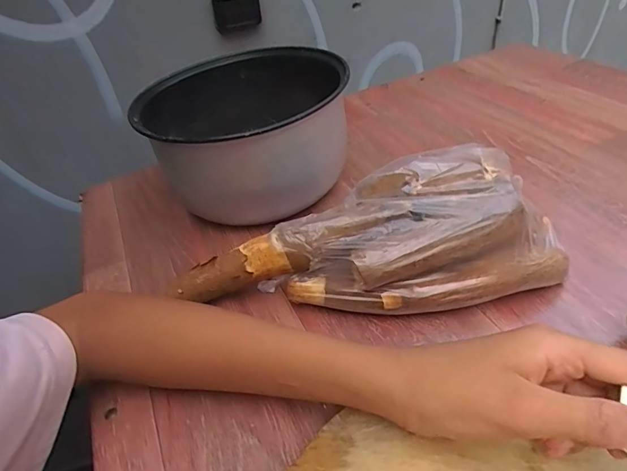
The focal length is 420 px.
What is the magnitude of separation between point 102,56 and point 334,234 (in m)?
0.84

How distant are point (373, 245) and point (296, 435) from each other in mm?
144

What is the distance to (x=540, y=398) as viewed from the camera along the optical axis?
0.20 metres

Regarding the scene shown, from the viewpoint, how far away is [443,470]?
242 mm

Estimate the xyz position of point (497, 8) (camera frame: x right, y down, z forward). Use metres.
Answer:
(0.402, -0.498, 0.924)

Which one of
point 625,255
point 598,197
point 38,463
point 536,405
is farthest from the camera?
point 598,197

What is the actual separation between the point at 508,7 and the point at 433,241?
2.866 feet

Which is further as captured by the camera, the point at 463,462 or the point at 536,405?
the point at 463,462

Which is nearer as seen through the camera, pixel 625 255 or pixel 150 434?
pixel 150 434

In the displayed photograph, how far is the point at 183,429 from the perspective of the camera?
0.30 meters

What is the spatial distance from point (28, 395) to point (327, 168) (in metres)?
0.31

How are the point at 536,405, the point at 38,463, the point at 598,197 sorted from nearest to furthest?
the point at 536,405
the point at 38,463
the point at 598,197

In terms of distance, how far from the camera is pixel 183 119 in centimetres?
56.0

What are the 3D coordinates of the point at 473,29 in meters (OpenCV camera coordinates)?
(0.355, -0.455, 0.934)

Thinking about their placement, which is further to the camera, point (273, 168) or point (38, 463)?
point (273, 168)

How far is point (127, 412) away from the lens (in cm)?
32.1

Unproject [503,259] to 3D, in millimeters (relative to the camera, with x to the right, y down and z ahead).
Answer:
(143, 18, 319)

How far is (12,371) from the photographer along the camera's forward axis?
25.2cm

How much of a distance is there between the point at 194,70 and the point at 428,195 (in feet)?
1.15

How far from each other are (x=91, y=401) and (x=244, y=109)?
0.40 meters

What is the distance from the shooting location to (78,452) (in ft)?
1.93

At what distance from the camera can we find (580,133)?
19.63 inches

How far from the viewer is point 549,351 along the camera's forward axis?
21.2 cm
